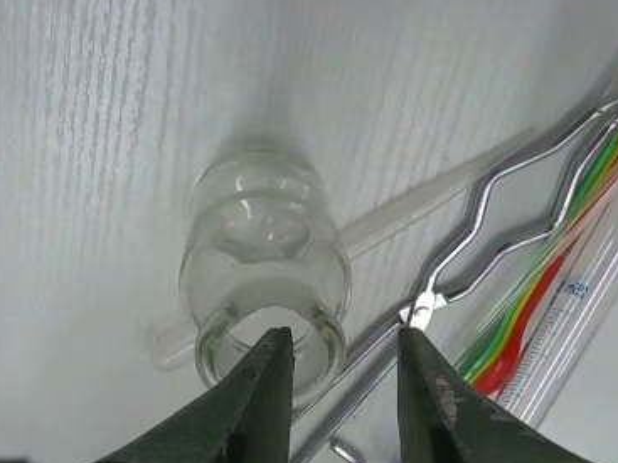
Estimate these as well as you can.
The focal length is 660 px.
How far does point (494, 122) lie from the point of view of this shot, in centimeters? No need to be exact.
Relative to the camera, point (494, 122) sits at a depth of 21 cm.
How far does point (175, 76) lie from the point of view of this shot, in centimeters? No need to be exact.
Relative to the camera, point (175, 76) sits at a depth of 20 cm.
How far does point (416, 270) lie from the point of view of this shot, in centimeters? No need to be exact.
Relative to the camera, point (416, 270) sits at a depth of 24 cm.
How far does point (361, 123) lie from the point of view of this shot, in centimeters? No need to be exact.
Relative to the camera, point (361, 123) sits at a depth of 21 cm.
